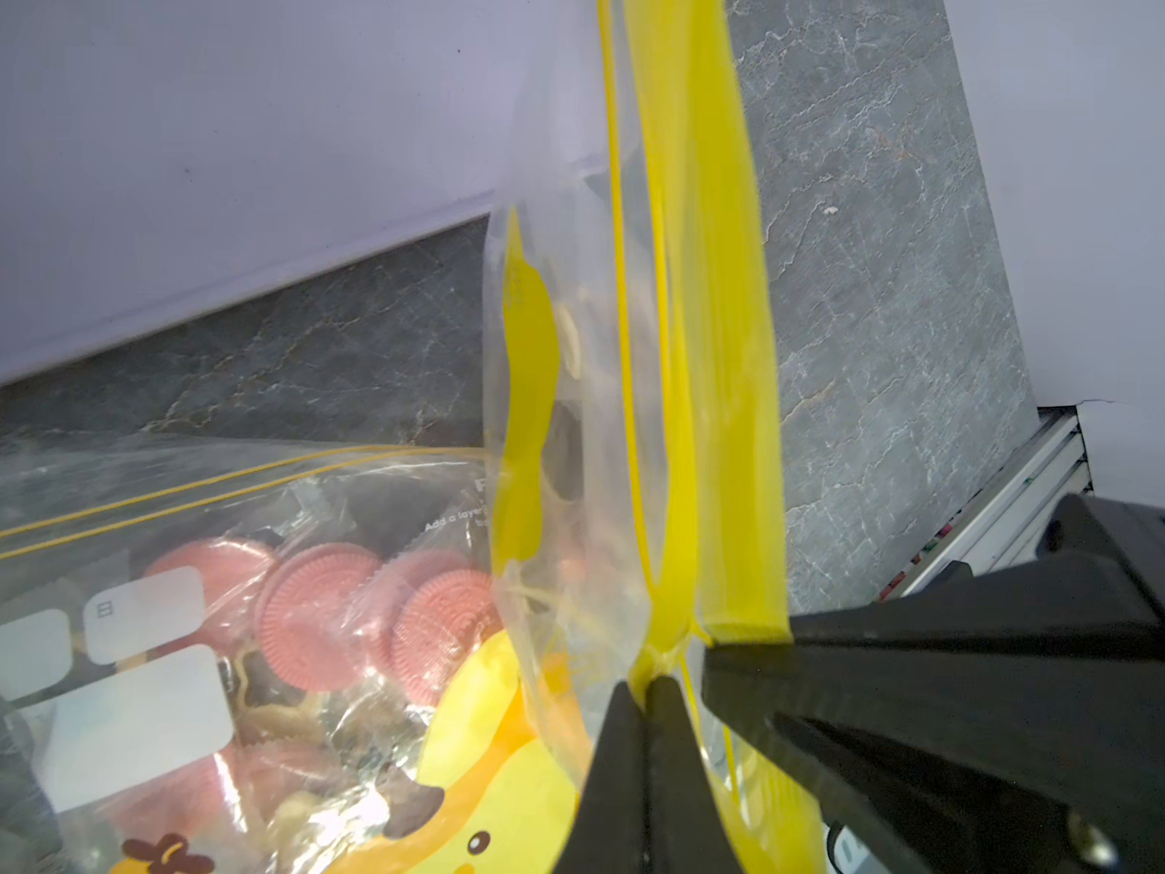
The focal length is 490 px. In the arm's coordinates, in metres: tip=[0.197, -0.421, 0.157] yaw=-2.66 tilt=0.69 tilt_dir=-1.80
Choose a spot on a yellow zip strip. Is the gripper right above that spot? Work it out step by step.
Yellow zip strip: pixel (81, 535)
Going straight down, the gripper lands at: (500, 578)
Gap right in the image ~ -0.127 m
Gap up in the image ~ 0.021 m
Image right, in the arm's axes = (cos(yaw), sin(yaw)) = (cos(-2.66), sin(-2.66)) = (-0.886, -0.463)
Image up, in the arm's axes = (-sin(yaw), cos(yaw)) = (0.463, -0.886)
Move = gap right * image right + gap up * image up = -0.127 * (-0.886, -0.463) + 0.021 * (0.463, -0.886) = (0.122, 0.040) m
Goal = tip + move = (0.197, -0.421) + (0.122, 0.040) = (0.319, -0.381) m
Length of the move = sqrt(0.122**2 + 0.040**2) = 0.128 m
Lined up (within 0.02 m)? 0.128 >= 0.02, so no
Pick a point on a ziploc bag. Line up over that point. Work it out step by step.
Ziploc bag: pixel (227, 678)
Going straight down, the gripper lands at: (500, 578)
Gap right in the image ~ -0.084 m
Gap up in the image ~ -0.020 m
Image right, in the arm's axes = (cos(yaw), sin(yaw)) = (cos(-2.66), sin(-2.66)) = (-0.886, -0.463)
Image up, in the arm's axes = (-sin(yaw), cos(yaw)) = (0.463, -0.886)
Move = gap right * image right + gap up * image up = -0.084 * (-0.886, -0.463) + (-0.020) * (0.463, -0.886) = (0.065, 0.057) m
Goal = tip + move = (0.197, -0.421) + (0.065, 0.057) = (0.262, -0.364) m
Length of the move = sqrt(0.065**2 + 0.057**2) = 0.086 m
Already lined up (within 0.02 m)? 0.086 >= 0.02, so no
